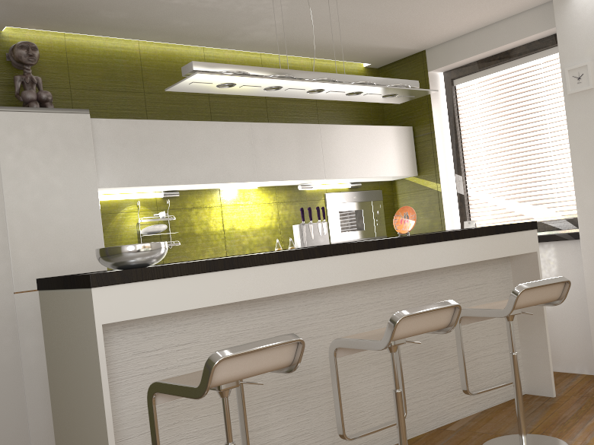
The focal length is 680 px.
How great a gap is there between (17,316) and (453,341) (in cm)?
250

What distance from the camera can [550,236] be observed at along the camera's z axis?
4.89m

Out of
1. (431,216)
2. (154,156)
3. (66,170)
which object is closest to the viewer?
(66,170)

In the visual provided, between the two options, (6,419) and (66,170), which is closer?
(6,419)

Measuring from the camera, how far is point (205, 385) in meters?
2.09

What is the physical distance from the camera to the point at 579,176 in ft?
15.2

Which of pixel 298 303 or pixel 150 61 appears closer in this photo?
pixel 298 303

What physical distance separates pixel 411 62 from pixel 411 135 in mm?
623

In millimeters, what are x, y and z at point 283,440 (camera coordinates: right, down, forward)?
(-64, 1057, 3239)

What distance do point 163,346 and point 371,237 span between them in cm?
328

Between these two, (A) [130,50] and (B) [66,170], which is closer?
(B) [66,170]

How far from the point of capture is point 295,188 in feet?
18.0

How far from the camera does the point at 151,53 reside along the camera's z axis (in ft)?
15.8

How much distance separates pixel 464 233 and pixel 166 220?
207 cm

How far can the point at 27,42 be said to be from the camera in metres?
4.08

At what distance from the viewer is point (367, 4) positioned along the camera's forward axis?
4457 mm

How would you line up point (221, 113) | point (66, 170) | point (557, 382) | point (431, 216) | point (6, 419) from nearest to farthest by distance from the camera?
point (6, 419) → point (66, 170) → point (557, 382) → point (221, 113) → point (431, 216)

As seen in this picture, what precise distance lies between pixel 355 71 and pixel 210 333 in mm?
3602

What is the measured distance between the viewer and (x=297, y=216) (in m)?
5.46

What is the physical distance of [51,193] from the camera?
3814 mm

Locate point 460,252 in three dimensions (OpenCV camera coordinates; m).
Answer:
(0.93, 0.17, 3.85)

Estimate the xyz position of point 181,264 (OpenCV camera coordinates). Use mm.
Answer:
(-473, 172, 2762)

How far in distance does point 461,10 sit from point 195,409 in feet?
11.1
